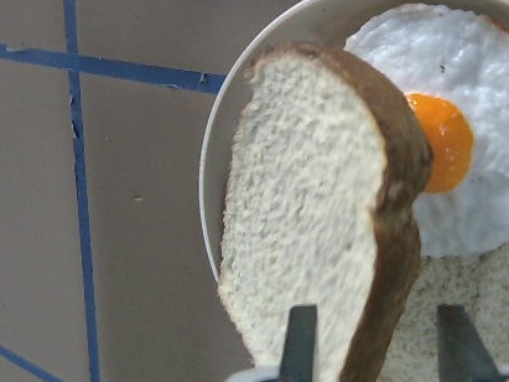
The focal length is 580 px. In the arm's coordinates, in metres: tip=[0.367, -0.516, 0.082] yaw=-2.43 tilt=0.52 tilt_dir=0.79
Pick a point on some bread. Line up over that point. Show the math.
Bread: at (330, 164)
Spot straight below the gripper: (382, 335)
Gap right in the image ≈ -0.022 m
Gap up in the image ≈ 0.047 m
Image right, in the arm's axes = (cos(yaw), sin(yaw)) = (cos(-2.43), sin(-2.43)) = (-0.757, -0.653)
Image up, in the arm's axes = (-sin(yaw), cos(yaw)) = (0.653, -0.757)
Move = gap right * image right + gap up * image up = -0.022 * (-0.757, -0.653) + 0.047 * (0.653, -0.757) = (0.047, -0.021) m
Goal = tip + move = (0.367, -0.516) + (0.047, -0.021) = (0.414, -0.537) m
Distance to move = sqrt(0.047^2 + (-0.021)^2) = 0.051 m
Lined up before moving (within 0.02 m)? 0.051 >= 0.02, so no
